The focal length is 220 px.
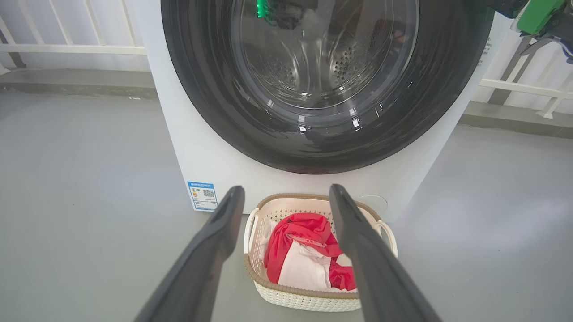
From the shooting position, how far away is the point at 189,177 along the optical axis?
1.775ft

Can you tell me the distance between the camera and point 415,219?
2.163ft

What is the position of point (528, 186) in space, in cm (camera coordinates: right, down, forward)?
(95.9, 12.1, 82.5)

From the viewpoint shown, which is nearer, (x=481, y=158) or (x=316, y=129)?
(x=316, y=129)

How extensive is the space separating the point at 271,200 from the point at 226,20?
1.210 ft

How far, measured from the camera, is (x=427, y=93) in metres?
0.352

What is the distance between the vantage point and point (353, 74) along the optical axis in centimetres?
39.9

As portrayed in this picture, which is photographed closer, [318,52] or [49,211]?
[318,52]

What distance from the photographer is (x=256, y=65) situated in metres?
0.406

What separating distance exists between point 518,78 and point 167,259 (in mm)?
1934

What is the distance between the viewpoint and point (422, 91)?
353 millimetres

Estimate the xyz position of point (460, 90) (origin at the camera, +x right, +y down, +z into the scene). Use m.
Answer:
(0.275, -0.104, 0.337)

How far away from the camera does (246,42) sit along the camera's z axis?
1.238 ft

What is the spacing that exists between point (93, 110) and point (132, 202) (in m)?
0.767

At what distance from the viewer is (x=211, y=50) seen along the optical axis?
347 mm

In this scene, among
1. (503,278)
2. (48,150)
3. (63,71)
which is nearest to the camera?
(503,278)

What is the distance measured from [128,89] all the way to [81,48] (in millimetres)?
309
